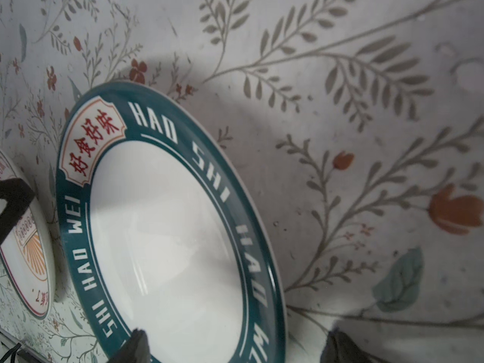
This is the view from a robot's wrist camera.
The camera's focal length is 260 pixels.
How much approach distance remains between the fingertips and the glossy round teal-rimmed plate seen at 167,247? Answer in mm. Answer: approx. 53 millimeters
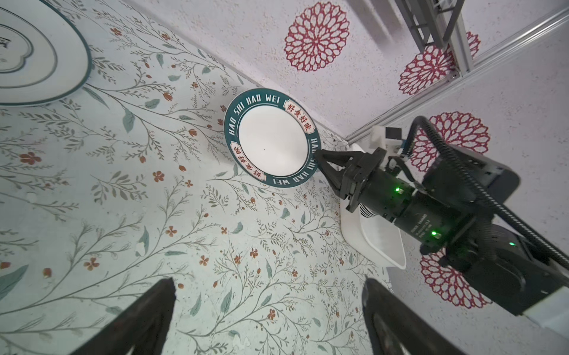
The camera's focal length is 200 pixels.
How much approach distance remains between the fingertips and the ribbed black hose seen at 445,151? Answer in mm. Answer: approx. 142 millimeters
